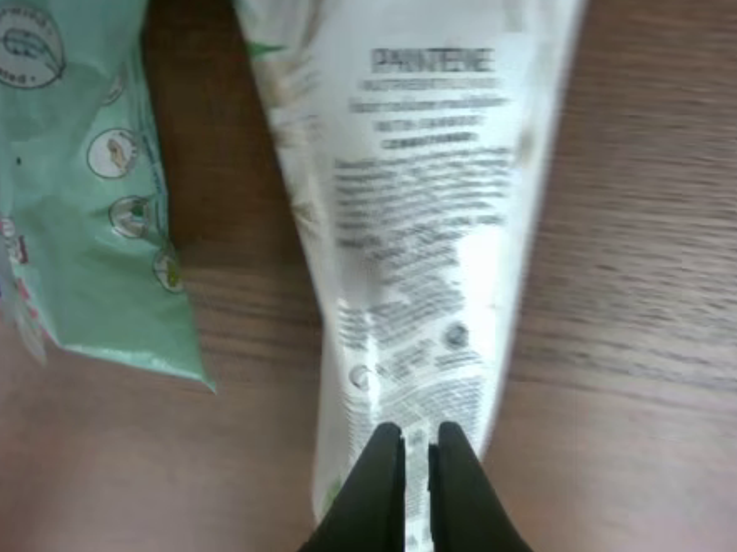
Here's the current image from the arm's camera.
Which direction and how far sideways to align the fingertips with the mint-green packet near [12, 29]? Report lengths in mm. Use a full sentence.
In the left-right direction, the mint-green packet near [12, 29] is displaced from the claw by 69 millimetres to the left.
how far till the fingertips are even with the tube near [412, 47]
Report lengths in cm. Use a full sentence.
The remaining forward travel before the fingers are even with the tube near [412, 47] is 4.5 centimetres.
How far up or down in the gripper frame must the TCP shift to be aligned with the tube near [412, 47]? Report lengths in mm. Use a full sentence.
The up/down offset of the tube near [412, 47] from the tool axis, in the tool frame, is 64 millimetres up.
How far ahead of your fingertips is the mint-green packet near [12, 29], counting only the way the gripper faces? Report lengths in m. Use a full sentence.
The remaining forward travel before the fingers are even with the mint-green packet near [12, 29] is 0.028 metres.
